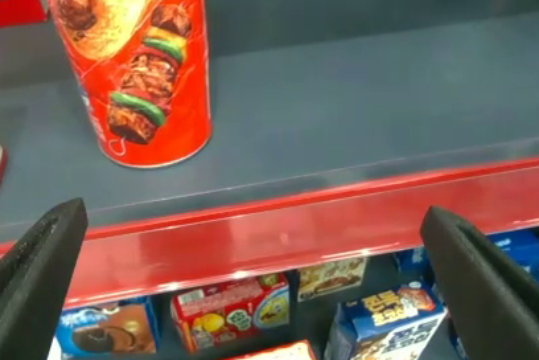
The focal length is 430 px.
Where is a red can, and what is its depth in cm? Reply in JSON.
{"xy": [135, 39], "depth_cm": 18.5}
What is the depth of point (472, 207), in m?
0.221
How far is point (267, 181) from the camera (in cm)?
22.4
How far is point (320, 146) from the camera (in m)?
0.241
